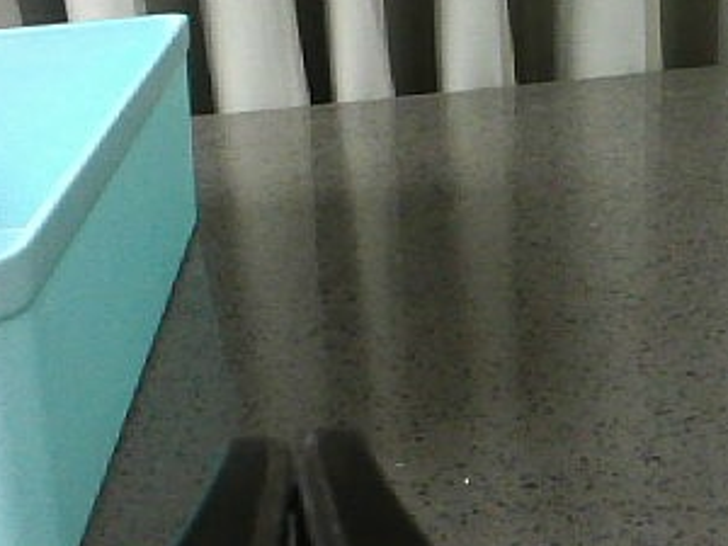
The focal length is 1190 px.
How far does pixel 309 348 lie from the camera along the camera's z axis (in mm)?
456

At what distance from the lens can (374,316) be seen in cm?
47.5

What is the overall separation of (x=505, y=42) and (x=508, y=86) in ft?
0.09

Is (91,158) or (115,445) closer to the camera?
(91,158)

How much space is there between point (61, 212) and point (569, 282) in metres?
0.24

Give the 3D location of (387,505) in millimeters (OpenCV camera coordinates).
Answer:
(2, 18, 95)

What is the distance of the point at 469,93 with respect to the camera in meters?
0.76

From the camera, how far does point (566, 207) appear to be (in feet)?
1.86

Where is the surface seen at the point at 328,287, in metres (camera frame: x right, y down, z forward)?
(-0.015, 0.006, 0.507)

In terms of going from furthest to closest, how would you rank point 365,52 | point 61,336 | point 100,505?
point 365,52, point 100,505, point 61,336

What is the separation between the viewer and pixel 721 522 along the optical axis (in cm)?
33.5

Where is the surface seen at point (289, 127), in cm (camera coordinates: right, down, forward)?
(-4.6, -9.1, 73.5)

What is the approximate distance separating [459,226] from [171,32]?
0.16 m

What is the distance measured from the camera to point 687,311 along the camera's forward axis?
0.45 m

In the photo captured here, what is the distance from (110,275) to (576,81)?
1.494 feet

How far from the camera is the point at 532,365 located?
0.43 metres

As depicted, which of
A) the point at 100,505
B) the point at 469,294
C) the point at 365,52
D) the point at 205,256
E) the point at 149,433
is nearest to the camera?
the point at 100,505

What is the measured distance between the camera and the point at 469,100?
2.460ft

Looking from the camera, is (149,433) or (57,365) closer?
(57,365)

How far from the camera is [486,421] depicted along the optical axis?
0.39 m

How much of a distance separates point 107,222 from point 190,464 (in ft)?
0.27

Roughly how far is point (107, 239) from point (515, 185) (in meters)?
0.27

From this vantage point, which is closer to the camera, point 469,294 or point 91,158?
point 91,158
